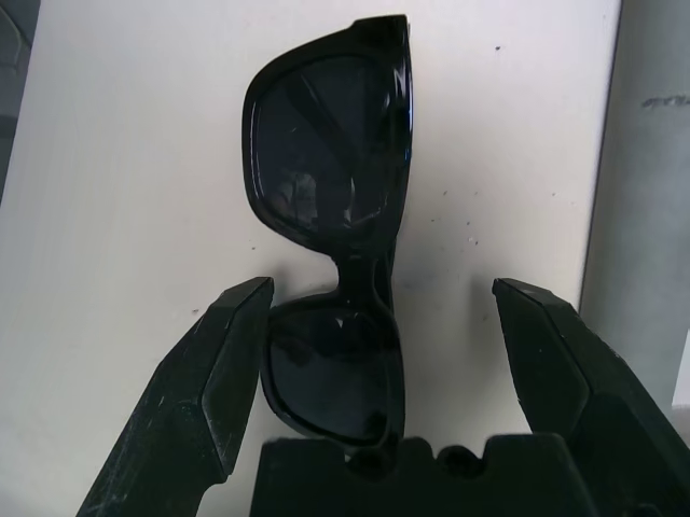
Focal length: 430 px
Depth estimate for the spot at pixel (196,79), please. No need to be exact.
Approx. 5 inches
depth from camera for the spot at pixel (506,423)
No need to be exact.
Approx. 7 inches
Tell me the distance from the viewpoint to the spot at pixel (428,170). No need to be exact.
Approx. 6 inches
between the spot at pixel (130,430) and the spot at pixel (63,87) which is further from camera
The spot at pixel (63,87)
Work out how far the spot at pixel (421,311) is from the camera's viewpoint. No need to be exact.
Approx. 6 inches
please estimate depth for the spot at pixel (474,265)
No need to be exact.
Approx. 6 inches
